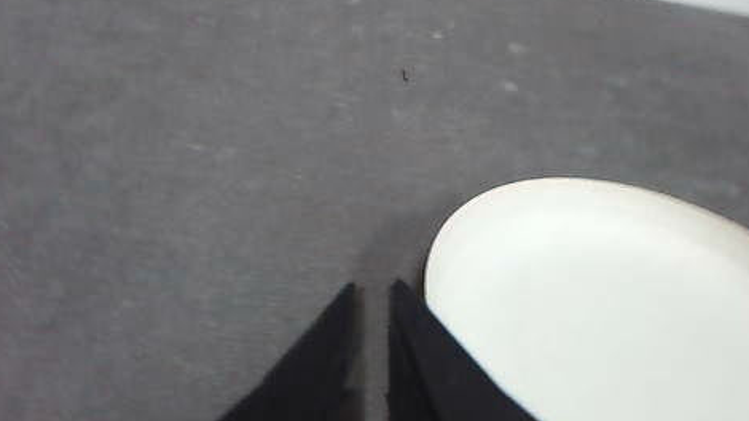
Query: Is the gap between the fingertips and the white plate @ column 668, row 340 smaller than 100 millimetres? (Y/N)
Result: N.
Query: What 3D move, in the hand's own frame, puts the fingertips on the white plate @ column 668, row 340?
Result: 125 millimetres right, 125 millimetres down, 158 millimetres forward.
